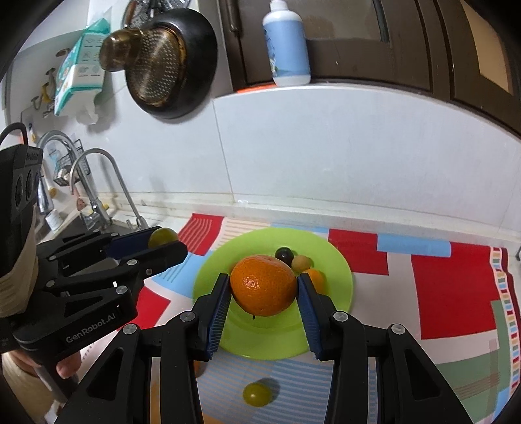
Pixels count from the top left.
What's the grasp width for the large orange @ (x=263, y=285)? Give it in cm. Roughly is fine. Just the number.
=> 4
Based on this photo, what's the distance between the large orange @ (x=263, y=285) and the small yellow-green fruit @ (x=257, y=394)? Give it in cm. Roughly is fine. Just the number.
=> 14
